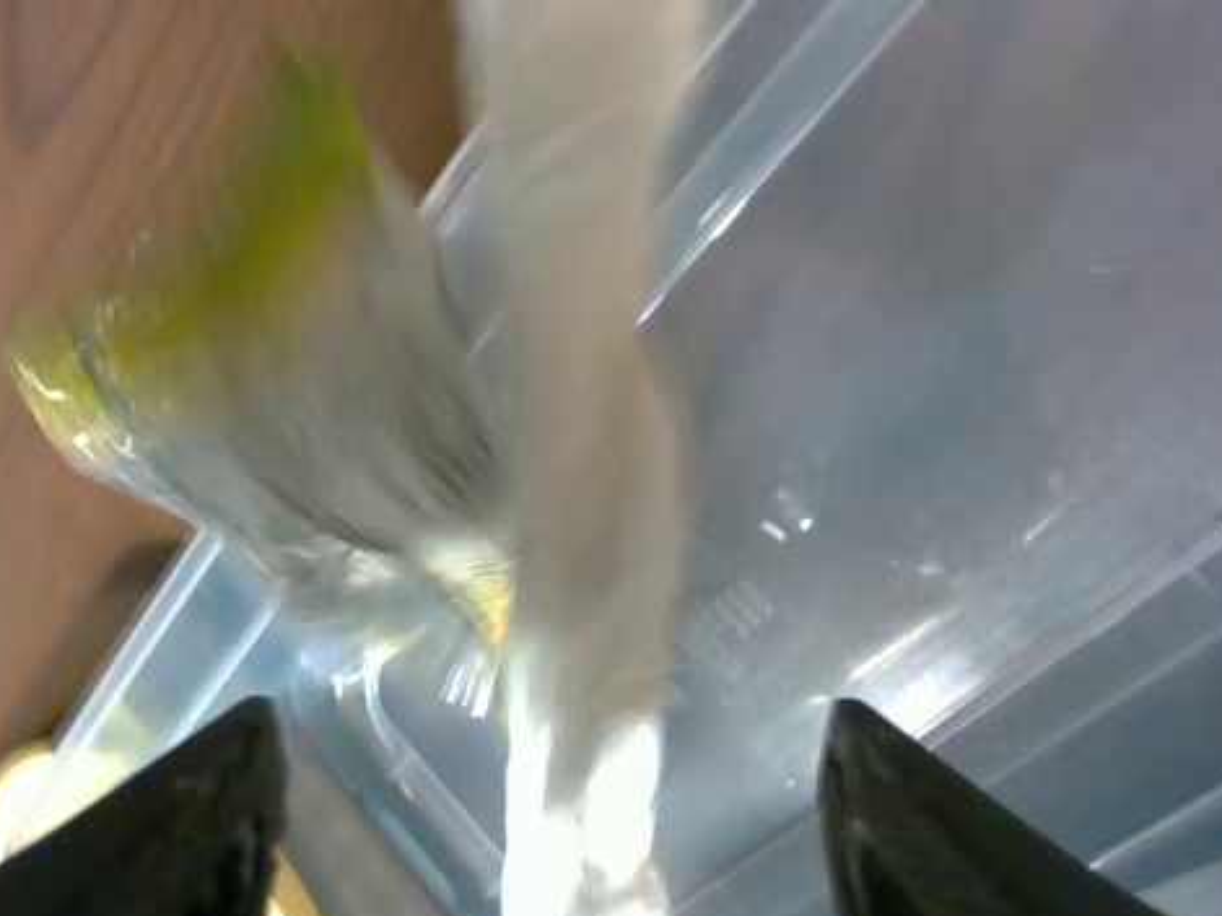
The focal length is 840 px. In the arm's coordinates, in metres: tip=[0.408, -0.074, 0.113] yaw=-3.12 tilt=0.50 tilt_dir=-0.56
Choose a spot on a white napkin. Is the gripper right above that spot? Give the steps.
White napkin: at (577, 520)
Where the gripper would land: (751, 536)
Offset right in the image ≈ -0.043 m
Offset up in the image ≈ 0.001 m
Image right, in the arm's axes = (cos(yaw), sin(yaw)) = (cos(-3.12), sin(-3.12)) = (-1.000, -0.022)
Image up, in the arm's axes = (-sin(yaw), cos(yaw)) = (0.022, -1.000)
Move = offset right · image right + offset up · image up = -0.043 · (-1.000, -0.022) + 0.001 · (0.022, -1.000) = (0.043, 0.000) m
Goal = tip + move = (0.408, -0.074) + (0.043, 0.000) = (0.451, -0.074) m
Distance to move = √(0.043² + 0.000²) = 0.043 m
Lined up (within 0.02 m)? 0.043 ≥ 0.02, so no
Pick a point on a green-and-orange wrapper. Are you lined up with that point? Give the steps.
Green-and-orange wrapper: at (250, 310)
Where the gripper would land: (751, 536)
Offset right in the image ≈ -0.152 m
Offset up in the image ≈ 0.054 m
Image right, in the arm's axes = (cos(yaw), sin(yaw)) = (cos(-3.12), sin(-3.12)) = (-1.000, -0.022)
Image up, in the arm's axes = (-sin(yaw), cos(yaw)) = (0.022, -1.000)
Move = offset right · image right + offset up · image up = -0.152 · (-1.000, -0.022) + 0.054 · (0.022, -1.000) = (0.153, -0.051) m
Goal = tip + move = (0.408, -0.074) + (0.153, -0.051) = (0.561, -0.125) m
Distance to move = √(0.153² + (-0.051)²) = 0.161 m
Lined up (within 0.02 m)? 0.161 ≥ 0.02, so no
